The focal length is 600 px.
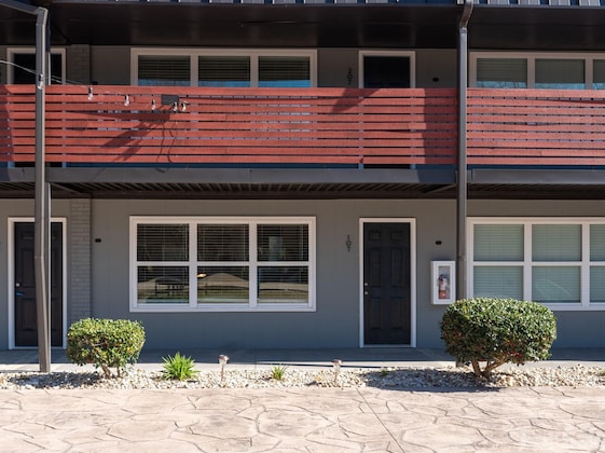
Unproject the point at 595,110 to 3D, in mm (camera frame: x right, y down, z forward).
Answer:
(4409, -1742, 9127)

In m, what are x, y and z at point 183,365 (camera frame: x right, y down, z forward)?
(-1.61, 1.88, 8.02)

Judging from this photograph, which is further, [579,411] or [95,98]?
[95,98]

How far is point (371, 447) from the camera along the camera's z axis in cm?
561

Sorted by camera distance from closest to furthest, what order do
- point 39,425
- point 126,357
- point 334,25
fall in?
point 39,425 < point 126,357 < point 334,25

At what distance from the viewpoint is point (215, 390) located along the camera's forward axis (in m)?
7.57

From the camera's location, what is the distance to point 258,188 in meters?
10.0

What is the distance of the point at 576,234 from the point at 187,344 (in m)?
7.25

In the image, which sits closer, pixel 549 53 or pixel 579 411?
pixel 579 411

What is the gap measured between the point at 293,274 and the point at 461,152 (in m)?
3.60

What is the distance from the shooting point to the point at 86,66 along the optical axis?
34.1ft

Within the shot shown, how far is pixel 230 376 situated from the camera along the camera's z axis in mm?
8185

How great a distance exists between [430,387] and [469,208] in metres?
3.97

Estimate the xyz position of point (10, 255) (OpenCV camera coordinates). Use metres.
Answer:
(-5.05, 0.49, 10.18)

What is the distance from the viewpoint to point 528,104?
29.6ft

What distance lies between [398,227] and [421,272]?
897 mm

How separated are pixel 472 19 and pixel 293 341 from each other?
19.6ft

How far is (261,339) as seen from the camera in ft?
34.2

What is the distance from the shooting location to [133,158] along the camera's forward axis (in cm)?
869

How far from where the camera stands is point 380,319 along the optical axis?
34.9 feet

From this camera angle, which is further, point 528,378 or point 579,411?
point 528,378

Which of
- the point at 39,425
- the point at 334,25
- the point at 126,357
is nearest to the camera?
the point at 39,425

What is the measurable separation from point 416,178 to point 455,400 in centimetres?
334
